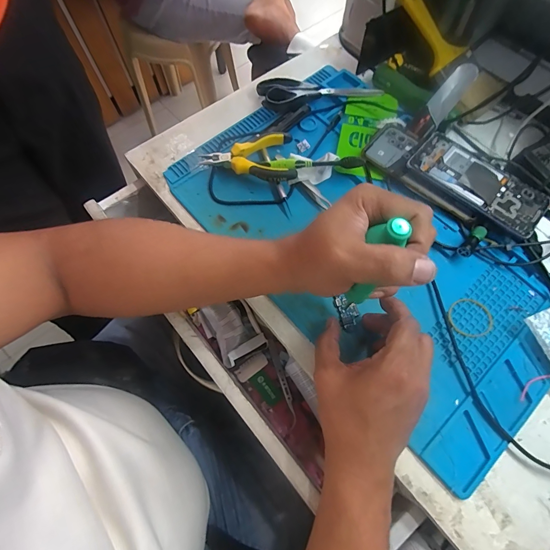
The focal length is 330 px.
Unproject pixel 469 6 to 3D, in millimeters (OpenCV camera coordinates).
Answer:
(246, -340, 408)

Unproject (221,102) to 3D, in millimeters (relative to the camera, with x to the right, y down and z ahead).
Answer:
(-78, -250, 474)

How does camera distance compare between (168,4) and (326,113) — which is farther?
(168,4)

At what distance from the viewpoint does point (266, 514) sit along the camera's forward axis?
1.402 ft

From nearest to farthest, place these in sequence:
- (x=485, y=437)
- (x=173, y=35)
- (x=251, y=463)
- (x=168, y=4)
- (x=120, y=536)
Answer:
(x=120, y=536) → (x=485, y=437) → (x=251, y=463) → (x=168, y=4) → (x=173, y=35)

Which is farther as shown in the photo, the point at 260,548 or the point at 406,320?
the point at 260,548

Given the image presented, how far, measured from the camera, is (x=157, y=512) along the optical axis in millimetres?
288

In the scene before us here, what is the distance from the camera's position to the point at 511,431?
0.303 m

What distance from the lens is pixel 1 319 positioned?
25.1 centimetres

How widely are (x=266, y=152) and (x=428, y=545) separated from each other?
1.529ft

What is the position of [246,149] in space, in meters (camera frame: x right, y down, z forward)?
(-0.035, -0.157, 0.409)

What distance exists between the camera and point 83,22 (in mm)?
1122

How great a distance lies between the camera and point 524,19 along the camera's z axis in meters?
0.462

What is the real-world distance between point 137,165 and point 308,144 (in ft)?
0.749

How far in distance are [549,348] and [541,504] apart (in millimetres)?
139

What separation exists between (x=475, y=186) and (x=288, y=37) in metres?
0.745

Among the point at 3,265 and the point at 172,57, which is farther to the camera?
the point at 172,57

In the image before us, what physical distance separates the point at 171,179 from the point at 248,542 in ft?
1.540

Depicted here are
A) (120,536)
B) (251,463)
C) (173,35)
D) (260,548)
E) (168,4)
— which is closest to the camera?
(120,536)

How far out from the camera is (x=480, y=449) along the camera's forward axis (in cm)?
30.0

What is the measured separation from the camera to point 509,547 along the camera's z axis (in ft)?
0.899

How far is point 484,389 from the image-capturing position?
317 millimetres

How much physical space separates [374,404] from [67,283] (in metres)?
0.276
